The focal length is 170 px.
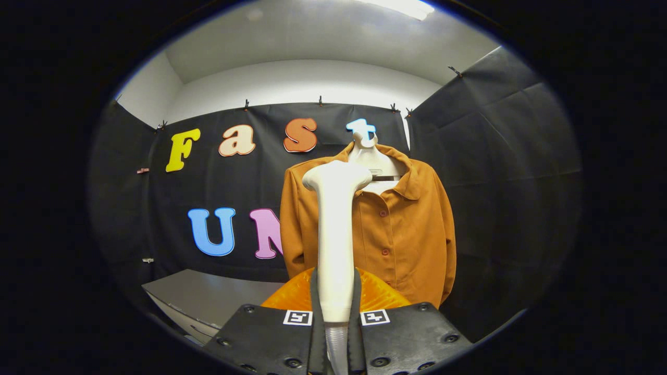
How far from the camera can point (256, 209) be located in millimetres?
842

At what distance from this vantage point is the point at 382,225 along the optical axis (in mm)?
371

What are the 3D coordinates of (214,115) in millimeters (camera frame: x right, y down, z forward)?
(-849, -626, 827)

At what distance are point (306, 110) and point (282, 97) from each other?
25.4 cm

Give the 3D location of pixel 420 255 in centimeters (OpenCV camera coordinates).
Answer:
(21.3, 17.8, 37.0)

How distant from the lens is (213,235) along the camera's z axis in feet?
2.457

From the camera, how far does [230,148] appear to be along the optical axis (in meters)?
0.843

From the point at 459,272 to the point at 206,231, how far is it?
138.6 cm

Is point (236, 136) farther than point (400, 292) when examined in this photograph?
Yes

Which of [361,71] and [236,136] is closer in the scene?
[236,136]

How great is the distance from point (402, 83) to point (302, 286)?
6.632 feet

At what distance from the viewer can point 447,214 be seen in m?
0.410

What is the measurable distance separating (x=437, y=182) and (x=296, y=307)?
0.488 m

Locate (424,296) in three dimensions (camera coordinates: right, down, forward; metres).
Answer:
(0.239, 0.319, 0.336)

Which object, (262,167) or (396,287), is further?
(262,167)

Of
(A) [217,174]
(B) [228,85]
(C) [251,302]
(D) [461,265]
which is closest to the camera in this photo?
(C) [251,302]

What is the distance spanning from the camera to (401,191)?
382 millimetres

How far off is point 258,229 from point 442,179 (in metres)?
1.073

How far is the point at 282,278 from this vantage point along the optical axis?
804mm

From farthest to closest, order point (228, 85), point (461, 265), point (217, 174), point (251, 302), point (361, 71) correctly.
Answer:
point (361, 71), point (228, 85), point (217, 174), point (461, 265), point (251, 302)

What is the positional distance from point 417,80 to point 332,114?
1434 millimetres

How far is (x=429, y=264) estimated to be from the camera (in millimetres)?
367

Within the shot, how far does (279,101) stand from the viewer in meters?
0.997
